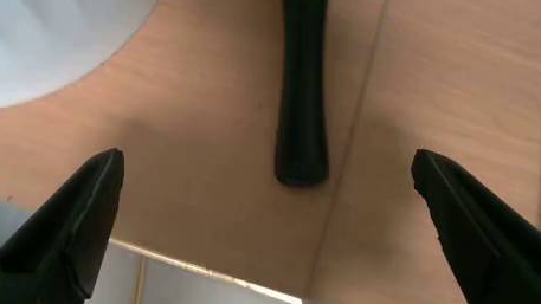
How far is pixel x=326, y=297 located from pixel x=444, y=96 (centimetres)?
10.9

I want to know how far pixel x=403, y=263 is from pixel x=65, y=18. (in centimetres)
16.1

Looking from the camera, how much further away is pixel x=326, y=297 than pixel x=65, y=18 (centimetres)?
2.8

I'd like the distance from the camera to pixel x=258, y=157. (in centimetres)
16.6

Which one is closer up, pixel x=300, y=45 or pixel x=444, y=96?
pixel x=300, y=45

